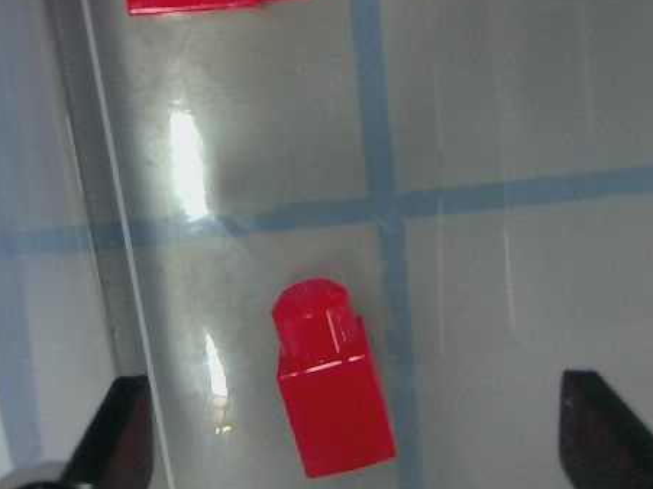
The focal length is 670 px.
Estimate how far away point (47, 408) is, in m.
0.204
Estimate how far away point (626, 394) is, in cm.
25.0
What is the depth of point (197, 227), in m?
0.238
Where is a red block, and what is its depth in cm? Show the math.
Pixel: (326, 376)
Opposite edges: (279, 389), (374, 363)
Span in pixels = √((374 - 279)² + (389 - 363)²) = 98 px
Actual span ≈ 3.1 cm
Depth = focal length × actual span / span in pixels = 670 × 3.1 / 98 = 21.2 cm
